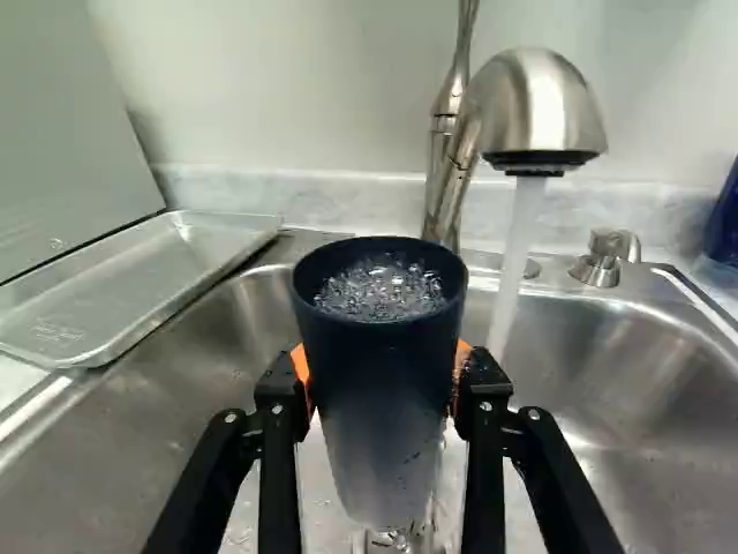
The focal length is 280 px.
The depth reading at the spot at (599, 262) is 32.0 centimeters.
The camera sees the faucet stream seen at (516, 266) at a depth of 14.5 centimeters.
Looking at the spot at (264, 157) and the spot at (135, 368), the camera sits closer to the spot at (135, 368).
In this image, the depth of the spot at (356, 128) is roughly 41.1 centimeters.
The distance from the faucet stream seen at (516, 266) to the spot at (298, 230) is 40.3 centimeters.
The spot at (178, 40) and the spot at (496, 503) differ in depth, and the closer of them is the spot at (496, 503).
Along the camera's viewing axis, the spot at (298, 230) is 47.6 centimeters out.
